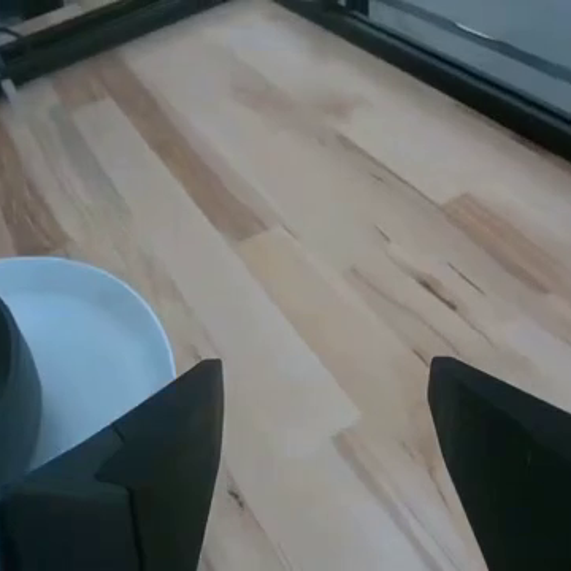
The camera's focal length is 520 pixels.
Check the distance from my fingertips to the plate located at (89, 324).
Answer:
9.6 in
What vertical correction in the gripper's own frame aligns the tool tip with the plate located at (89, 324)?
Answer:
down 3.0 in
